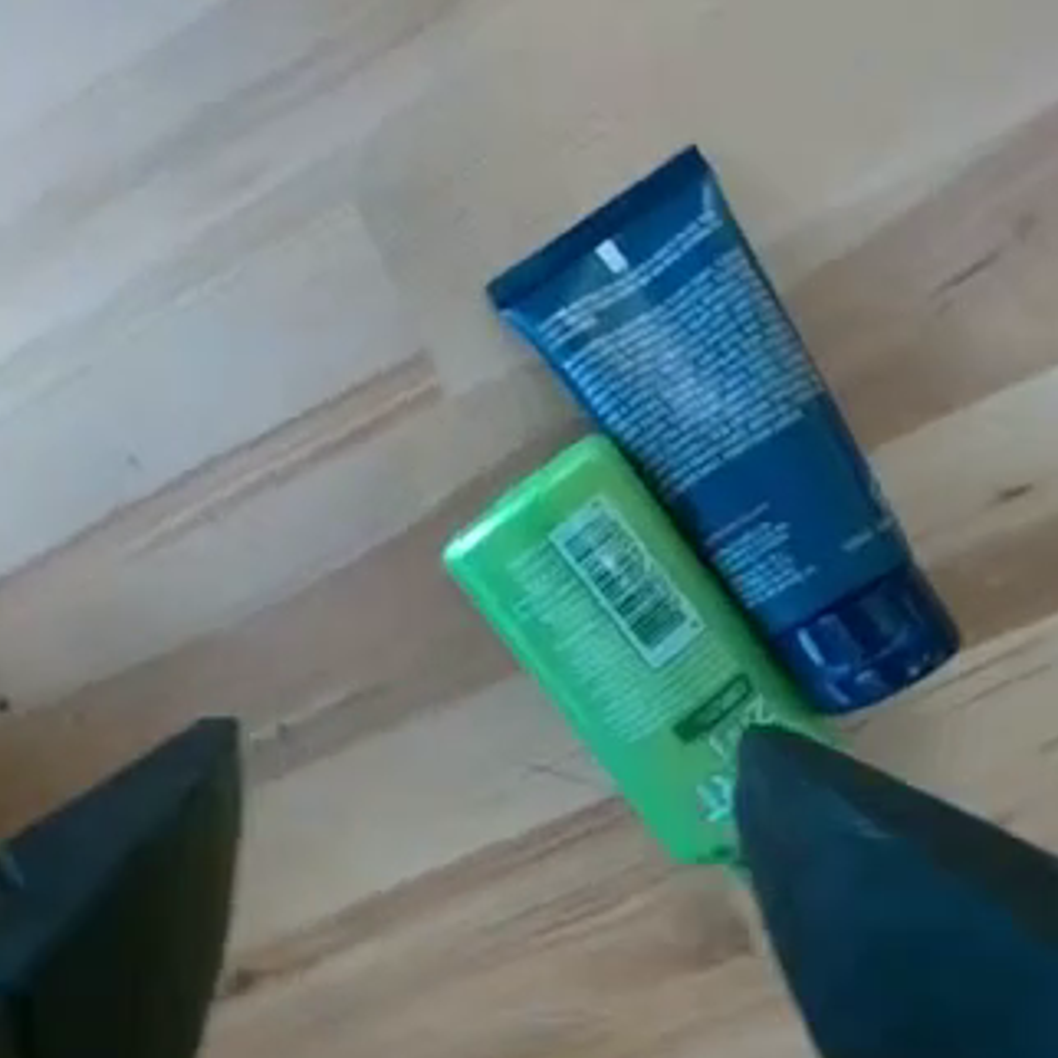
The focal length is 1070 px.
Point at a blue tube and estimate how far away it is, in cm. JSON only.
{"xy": [639, 303], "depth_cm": 18.9}
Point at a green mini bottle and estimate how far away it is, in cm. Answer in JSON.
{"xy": [573, 566], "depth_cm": 18.7}
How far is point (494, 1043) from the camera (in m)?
0.23
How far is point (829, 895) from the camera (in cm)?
8.5
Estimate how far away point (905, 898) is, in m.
0.07
